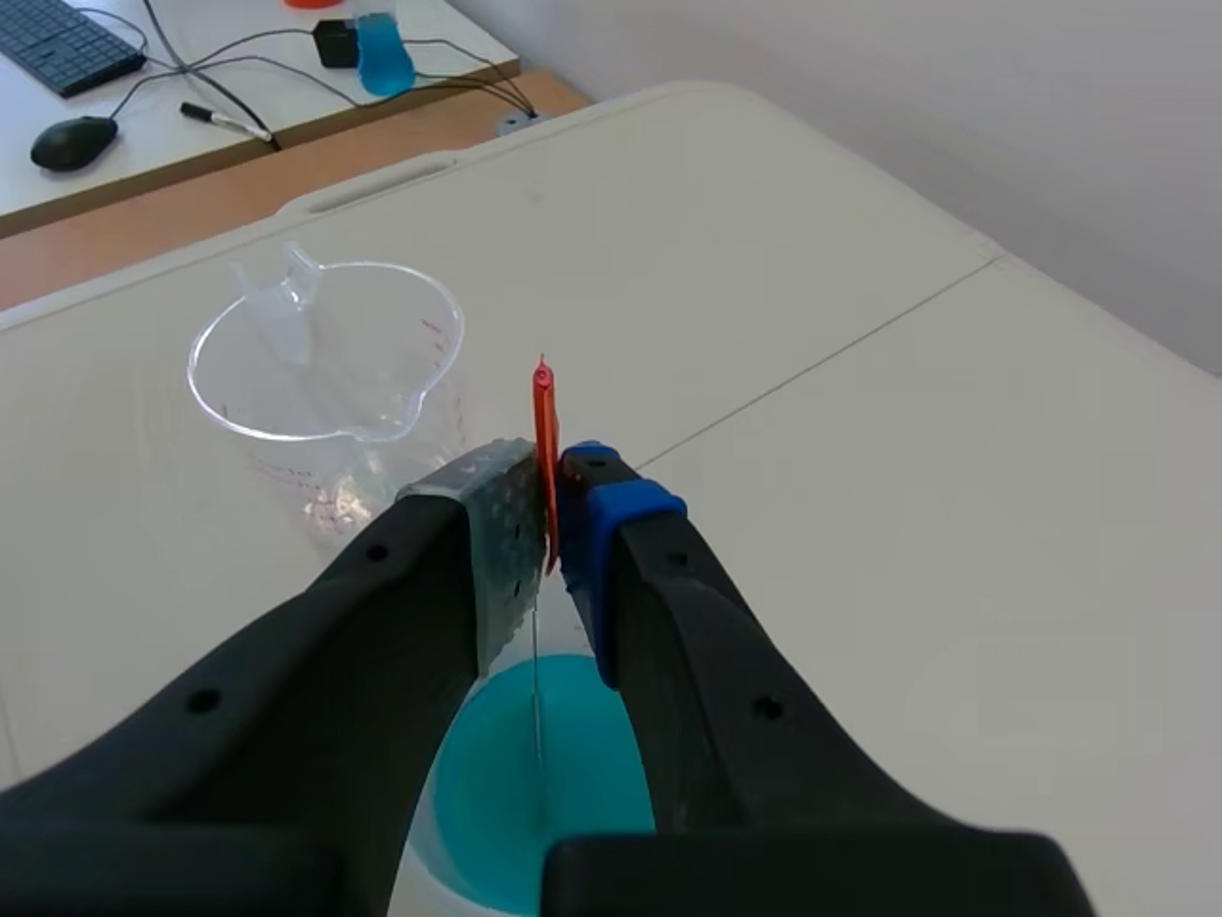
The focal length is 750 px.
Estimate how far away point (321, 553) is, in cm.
31.4
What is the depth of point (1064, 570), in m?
0.321
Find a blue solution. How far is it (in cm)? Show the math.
Pixel: (384, 65)
Opposite edges: (358, 61), (404, 46)
Size in pixels = sqrt((404 - 358)^2 + (61 - 46)^2) = 48 px
Real size: about 6.0 cm
Depth = focal length * real size / size in pixels = 750 * 6.0 / 48 = 93.8 cm
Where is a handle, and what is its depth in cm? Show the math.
Pixel: (422, 167)
Opposite edges: (282, 215), (457, 155)
Size in pixels = sqrt((457 - 282)^2 + (215 - 155)^2) = 185 px
Real size: about 12.0 cm
Depth = focal length * real size / size in pixels = 750 * 12.0 / 185 = 48.6 cm
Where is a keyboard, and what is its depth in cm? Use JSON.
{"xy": [73, 56], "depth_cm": 95.2}
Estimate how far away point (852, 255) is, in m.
0.443
